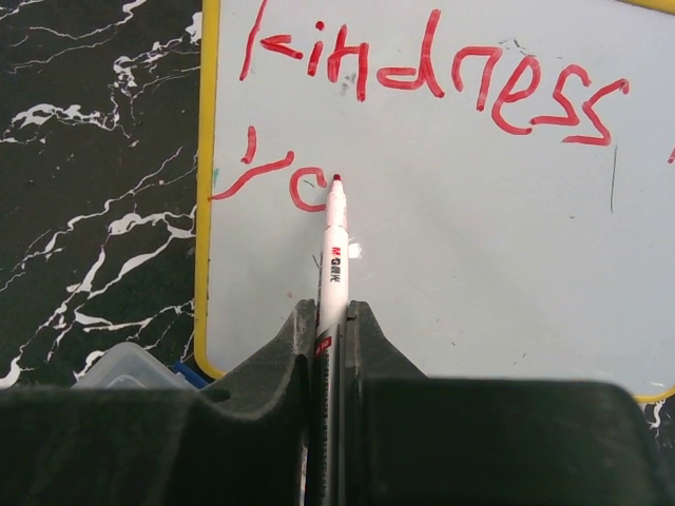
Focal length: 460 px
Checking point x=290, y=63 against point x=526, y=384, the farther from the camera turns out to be point x=290, y=63.
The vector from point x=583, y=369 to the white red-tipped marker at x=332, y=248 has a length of 0.194 m.
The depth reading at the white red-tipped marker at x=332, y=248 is 0.154 m.
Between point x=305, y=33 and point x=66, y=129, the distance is 0.237 m.
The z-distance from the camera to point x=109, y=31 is 0.364 m.
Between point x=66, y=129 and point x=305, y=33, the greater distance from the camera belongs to point x=66, y=129.
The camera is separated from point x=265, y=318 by 0.224 m.
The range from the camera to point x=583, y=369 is 0.260 m.
